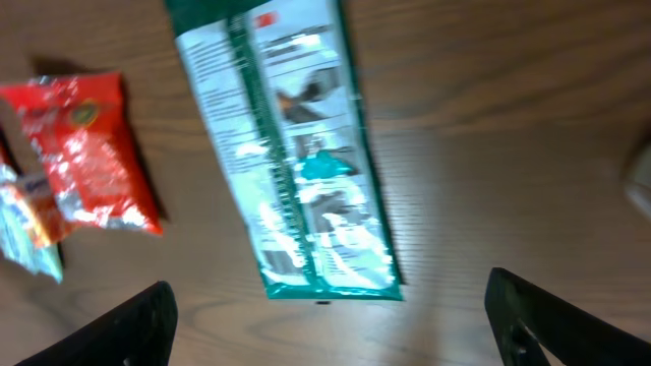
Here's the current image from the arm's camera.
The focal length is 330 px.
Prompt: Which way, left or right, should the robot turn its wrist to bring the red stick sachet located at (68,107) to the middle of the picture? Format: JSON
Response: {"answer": "left"}

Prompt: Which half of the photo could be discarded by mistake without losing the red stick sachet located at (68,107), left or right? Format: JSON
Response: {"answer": "right"}

